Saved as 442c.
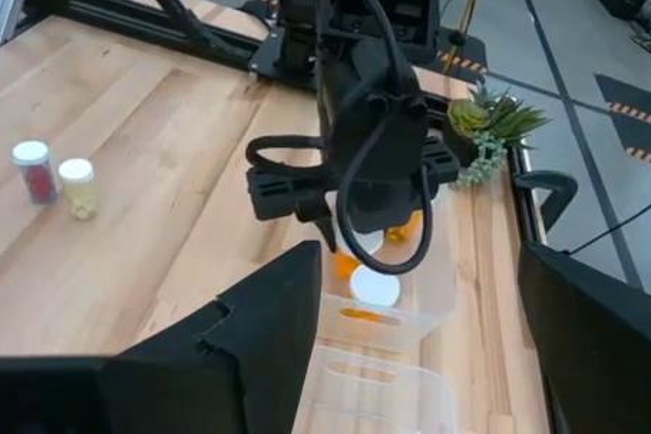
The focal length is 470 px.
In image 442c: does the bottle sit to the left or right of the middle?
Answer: Left.
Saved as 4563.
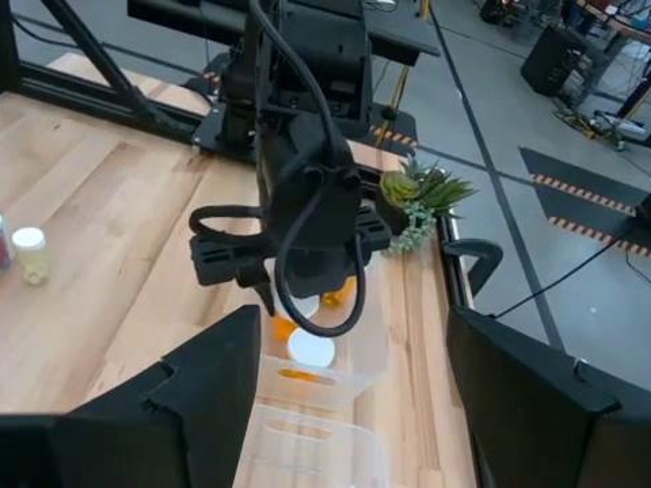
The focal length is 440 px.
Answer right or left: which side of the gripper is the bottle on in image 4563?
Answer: Left.
